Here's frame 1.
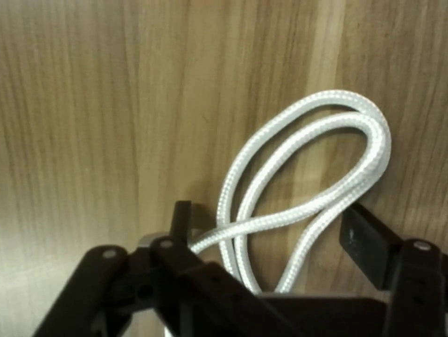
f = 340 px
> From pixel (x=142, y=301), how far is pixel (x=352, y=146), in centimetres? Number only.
10.9
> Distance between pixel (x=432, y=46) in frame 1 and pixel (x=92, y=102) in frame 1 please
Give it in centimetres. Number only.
14.4
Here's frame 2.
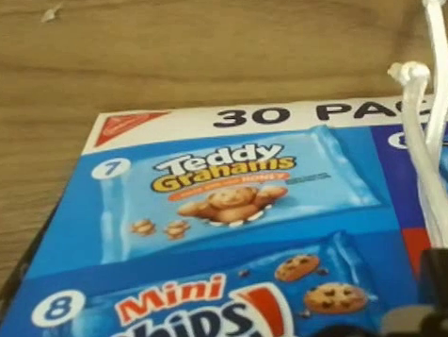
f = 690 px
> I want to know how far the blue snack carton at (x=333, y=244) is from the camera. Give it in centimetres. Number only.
20.2
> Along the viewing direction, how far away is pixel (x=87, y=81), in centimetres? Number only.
32.0
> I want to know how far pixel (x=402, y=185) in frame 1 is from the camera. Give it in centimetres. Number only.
15.9
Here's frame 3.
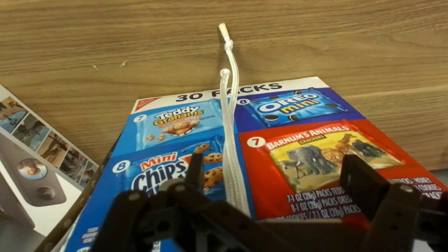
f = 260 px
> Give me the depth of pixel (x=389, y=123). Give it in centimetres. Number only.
37.8
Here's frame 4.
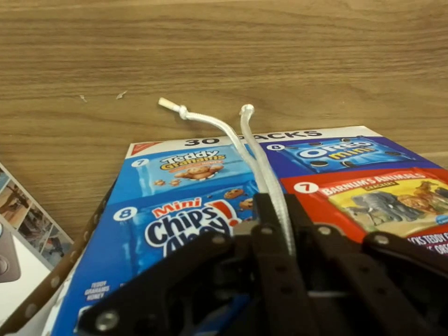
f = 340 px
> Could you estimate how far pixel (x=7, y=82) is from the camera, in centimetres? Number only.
30.1
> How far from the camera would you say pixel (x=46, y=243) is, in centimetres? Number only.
33.9
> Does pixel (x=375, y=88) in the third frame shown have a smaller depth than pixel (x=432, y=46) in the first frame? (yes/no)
No.
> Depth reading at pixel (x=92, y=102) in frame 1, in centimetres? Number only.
15.1
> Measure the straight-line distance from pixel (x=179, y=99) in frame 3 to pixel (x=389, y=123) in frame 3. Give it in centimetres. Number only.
30.6
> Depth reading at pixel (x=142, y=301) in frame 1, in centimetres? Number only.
11.3
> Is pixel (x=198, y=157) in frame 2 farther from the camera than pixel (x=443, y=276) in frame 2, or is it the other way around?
pixel (x=198, y=157) in frame 2
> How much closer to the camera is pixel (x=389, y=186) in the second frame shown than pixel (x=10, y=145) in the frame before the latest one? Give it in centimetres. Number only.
6.8
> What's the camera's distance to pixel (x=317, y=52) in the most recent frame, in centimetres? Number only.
31.5
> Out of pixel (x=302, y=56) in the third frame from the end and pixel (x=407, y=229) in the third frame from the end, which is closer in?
pixel (x=407, y=229) in the third frame from the end
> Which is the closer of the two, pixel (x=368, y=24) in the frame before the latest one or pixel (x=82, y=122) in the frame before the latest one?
pixel (x=368, y=24) in the frame before the latest one
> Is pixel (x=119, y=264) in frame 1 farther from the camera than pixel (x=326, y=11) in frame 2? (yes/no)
No.
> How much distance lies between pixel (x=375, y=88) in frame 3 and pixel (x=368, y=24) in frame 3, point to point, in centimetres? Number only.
8.8
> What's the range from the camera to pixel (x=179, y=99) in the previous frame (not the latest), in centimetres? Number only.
30.6
